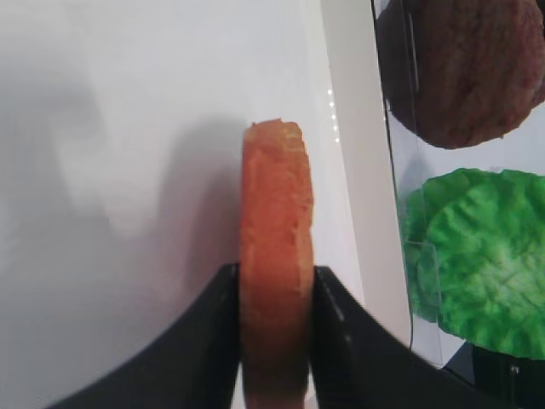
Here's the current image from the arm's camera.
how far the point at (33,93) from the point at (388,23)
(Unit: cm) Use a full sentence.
A string stretched from the point at (33,93) to the point at (388,23) would measure 17.2cm.
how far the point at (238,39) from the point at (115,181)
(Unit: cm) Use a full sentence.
A string stretched from the point at (238,39) to the point at (115,181) would measure 7.8cm.
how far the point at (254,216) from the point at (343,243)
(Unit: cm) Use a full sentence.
A string stretched from the point at (254,216) to the point at (343,243) would measure 14.2cm.
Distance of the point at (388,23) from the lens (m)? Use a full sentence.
The depth of the point at (388,23) is 0.221m.
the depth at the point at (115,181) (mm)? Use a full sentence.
In camera coordinates, the point at (115,181) has a depth of 147mm.
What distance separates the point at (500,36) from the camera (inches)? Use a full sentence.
From where the picture was taken, the point at (500,36) is about 6.8in away.
